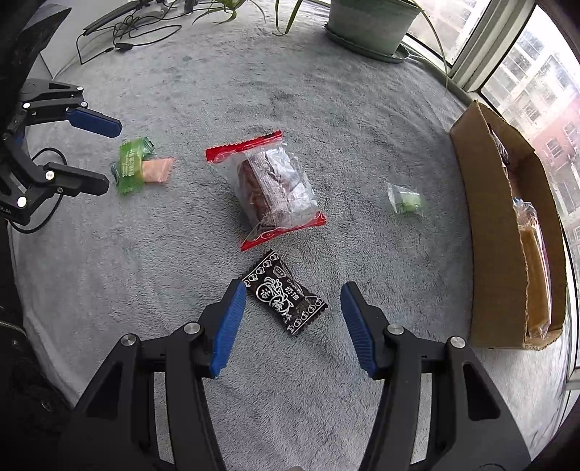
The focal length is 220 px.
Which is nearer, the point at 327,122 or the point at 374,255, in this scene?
the point at 374,255

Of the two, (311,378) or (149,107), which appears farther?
(149,107)

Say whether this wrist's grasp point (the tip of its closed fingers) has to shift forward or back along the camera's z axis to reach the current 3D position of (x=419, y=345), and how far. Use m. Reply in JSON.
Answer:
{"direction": "back", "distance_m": 0.067}

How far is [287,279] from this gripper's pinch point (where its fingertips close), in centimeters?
0.7

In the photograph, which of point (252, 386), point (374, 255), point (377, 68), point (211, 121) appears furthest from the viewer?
point (377, 68)

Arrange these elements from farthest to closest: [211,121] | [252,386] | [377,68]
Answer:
[377,68] → [211,121] → [252,386]

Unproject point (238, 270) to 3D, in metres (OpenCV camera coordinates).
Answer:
(-0.033, 0.026, 0.137)

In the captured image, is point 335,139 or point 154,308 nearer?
point 154,308

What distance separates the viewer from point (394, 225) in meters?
0.158

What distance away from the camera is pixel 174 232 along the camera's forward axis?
0.140 m

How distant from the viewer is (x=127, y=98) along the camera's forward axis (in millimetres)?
184

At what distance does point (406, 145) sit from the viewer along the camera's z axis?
0.621 feet

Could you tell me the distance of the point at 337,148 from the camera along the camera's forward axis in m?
0.177

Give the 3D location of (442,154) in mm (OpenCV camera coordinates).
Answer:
(165, -81, 194)

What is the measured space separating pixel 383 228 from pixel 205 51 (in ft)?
1.043

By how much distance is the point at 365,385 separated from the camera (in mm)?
118

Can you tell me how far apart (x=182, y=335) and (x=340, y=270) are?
0.104 metres

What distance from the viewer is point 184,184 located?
153mm

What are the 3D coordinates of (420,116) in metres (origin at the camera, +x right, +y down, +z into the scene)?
(0.155, -0.135, 0.211)

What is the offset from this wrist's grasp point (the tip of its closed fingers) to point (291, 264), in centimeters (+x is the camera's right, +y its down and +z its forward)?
(-0.1, -1.4, 1.3)

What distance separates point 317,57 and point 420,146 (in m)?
0.176

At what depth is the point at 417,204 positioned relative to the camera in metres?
0.154

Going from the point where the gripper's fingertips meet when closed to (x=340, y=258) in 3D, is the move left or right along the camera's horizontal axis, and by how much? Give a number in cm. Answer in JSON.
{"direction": "right", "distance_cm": 3.1}

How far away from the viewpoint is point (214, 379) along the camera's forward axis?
111mm

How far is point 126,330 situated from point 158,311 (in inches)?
1.32

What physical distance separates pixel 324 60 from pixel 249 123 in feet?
0.528

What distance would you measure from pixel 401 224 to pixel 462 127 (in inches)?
6.25
